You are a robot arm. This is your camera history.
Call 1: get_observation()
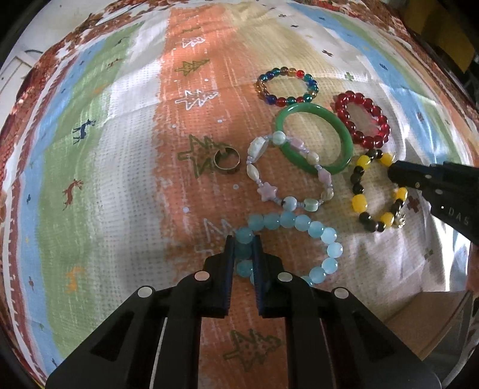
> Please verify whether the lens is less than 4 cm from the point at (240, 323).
no
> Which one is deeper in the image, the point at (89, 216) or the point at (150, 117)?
the point at (150, 117)
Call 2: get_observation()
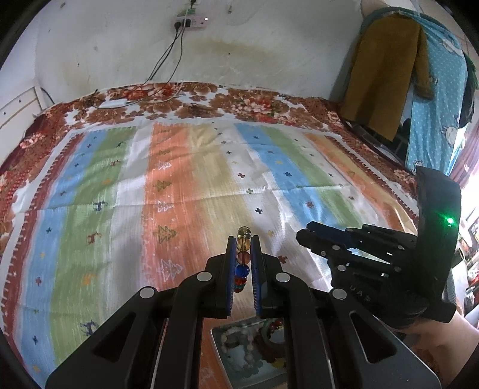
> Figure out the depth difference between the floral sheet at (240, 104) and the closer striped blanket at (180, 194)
47.5 cm
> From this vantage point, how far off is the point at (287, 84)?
102.4 cm
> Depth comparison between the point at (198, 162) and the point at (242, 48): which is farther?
the point at (242, 48)
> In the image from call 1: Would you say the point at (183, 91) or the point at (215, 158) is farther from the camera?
the point at (183, 91)
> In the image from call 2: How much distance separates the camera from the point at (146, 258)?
24.9 cm
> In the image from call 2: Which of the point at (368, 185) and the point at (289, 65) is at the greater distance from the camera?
the point at (289, 65)
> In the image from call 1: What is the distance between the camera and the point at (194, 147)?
13.8 cm
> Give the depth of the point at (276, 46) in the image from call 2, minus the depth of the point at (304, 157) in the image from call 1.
68.2 cm
